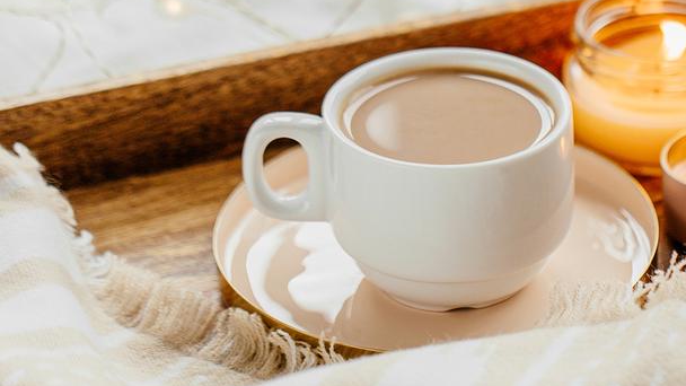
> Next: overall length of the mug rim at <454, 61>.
9 centimeters.
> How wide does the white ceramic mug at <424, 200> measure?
11 centimeters.
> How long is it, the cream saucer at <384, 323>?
15 centimeters.
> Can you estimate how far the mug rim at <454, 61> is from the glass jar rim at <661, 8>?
15 centimeters.
